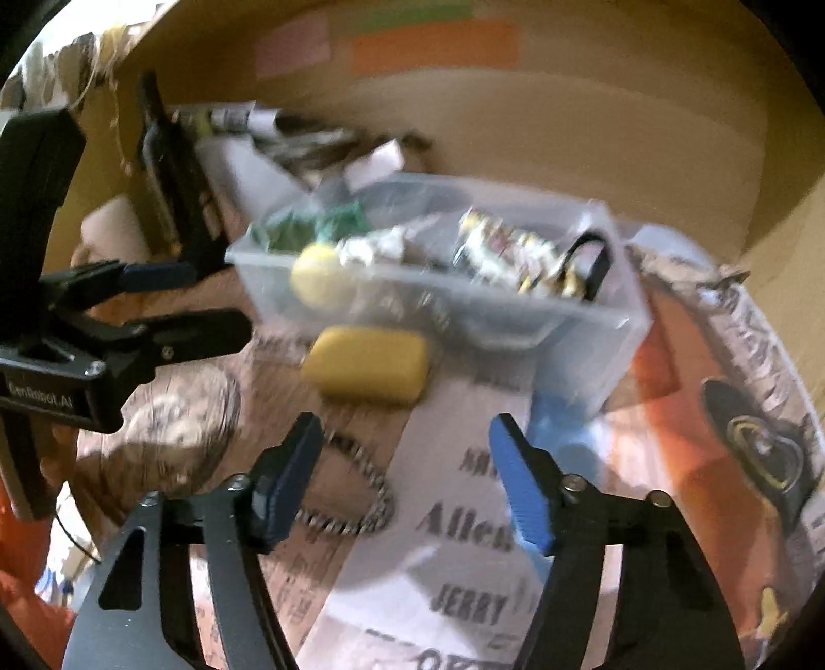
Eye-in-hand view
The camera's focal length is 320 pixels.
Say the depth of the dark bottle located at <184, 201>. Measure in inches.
10.7 in.

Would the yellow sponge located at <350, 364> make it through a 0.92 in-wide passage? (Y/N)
N.

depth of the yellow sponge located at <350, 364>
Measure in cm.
16.7 cm.

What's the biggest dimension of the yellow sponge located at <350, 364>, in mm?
68 mm.

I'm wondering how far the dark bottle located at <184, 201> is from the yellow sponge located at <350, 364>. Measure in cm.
29.7 cm.

